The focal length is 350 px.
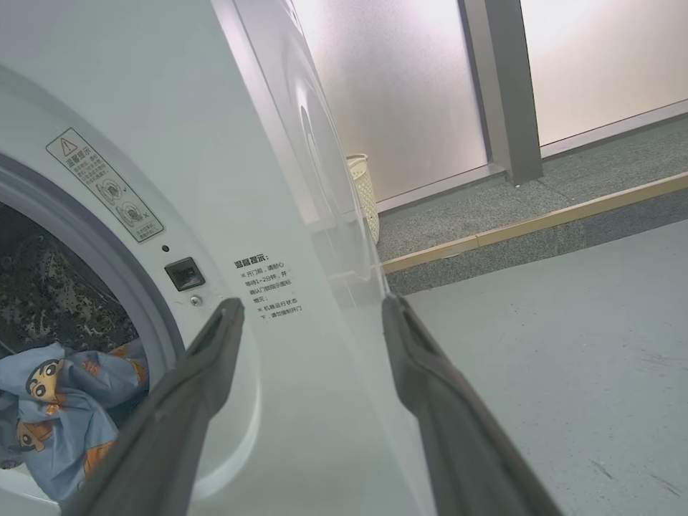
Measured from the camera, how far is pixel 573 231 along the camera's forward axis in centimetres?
88.3

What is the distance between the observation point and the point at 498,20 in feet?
2.804

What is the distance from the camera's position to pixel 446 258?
925mm

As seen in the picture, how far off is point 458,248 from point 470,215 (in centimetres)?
12.9

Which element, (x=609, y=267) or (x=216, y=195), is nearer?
(x=216, y=195)

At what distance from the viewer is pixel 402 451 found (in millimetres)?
305

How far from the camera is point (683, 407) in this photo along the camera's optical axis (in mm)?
516

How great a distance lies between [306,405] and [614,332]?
0.656 metres

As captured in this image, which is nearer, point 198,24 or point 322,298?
point 198,24

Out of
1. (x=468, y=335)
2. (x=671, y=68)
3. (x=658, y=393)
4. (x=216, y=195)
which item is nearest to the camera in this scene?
(x=216, y=195)

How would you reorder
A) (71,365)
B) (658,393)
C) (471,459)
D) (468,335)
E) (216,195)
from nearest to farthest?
(471,459)
(216,195)
(71,365)
(658,393)
(468,335)

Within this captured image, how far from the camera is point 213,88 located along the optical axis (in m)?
0.174

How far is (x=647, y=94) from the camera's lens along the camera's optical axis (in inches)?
40.14

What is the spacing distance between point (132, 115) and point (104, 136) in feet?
0.075

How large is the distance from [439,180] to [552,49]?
1.451ft

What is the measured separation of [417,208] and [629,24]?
0.714 m

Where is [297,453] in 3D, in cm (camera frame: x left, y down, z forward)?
(4.0, 16.6, 29.5)

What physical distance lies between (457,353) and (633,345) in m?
0.292

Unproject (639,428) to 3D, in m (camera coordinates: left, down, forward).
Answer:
(-0.412, 0.239, 0.512)

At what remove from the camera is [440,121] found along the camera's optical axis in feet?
3.510

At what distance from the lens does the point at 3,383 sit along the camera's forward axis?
25.1 cm

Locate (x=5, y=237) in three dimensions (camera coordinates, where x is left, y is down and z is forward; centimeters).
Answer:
(53.6, -3.2, 50.0)

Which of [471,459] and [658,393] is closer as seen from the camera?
[471,459]
